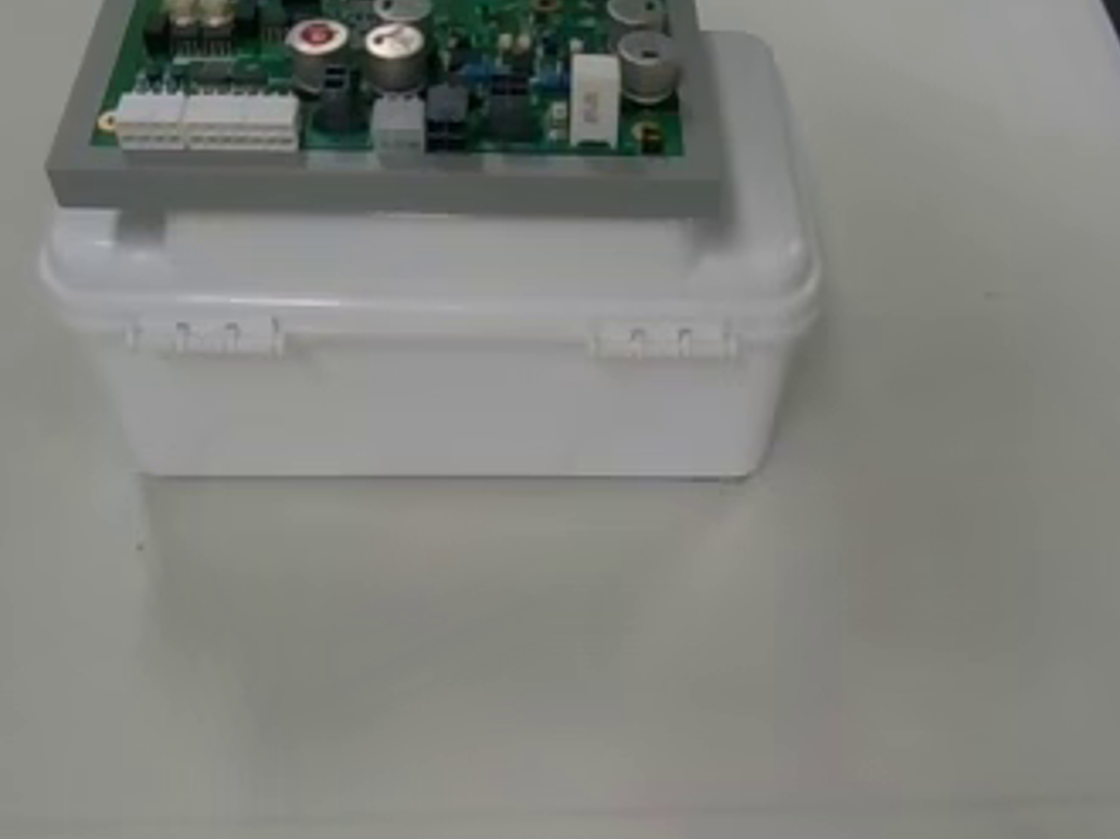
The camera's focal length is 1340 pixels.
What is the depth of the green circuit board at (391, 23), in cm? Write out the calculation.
Physical size ≈ 17.4 cm
Edge pixels: (125, 19), (662, 29)
Size in pixels = sqrt((662 - 125)^2 + (29 - 19)^2) = 537 px
Depth = focal length * physical size / size in pixels = 1340 * 17.4 / 537 = 43.4 cm
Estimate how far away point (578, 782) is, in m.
0.44
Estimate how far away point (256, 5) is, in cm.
43.5
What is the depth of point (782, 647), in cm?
47.6
